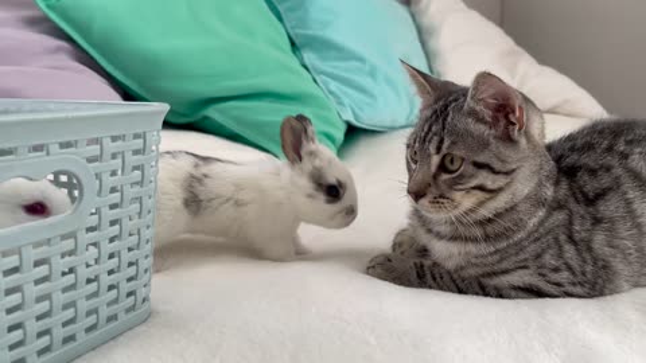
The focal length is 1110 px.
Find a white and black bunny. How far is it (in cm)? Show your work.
Location: (257, 195)
Opposite edges: (158, 203), (354, 187)
Size in the image = √((354 − 158)² + (203 − 187)²) = 197 px
Actual size ≈ 15.0 cm
Distance from the camera = focal length × actual size / size in the image = 1110 × 15.0 / 197 = 84.5 cm
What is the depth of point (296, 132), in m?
0.849
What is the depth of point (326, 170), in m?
0.857
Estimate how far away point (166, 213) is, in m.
0.800
